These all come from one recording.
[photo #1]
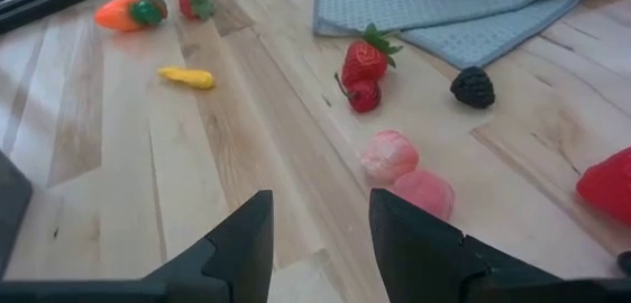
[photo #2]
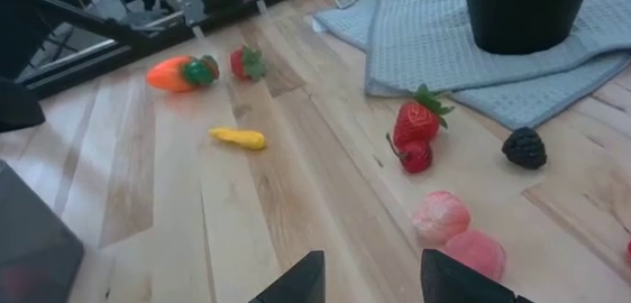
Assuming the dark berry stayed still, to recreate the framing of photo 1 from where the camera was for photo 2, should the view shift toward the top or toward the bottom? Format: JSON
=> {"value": "toward the bottom"}
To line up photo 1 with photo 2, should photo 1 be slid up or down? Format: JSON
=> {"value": "down"}
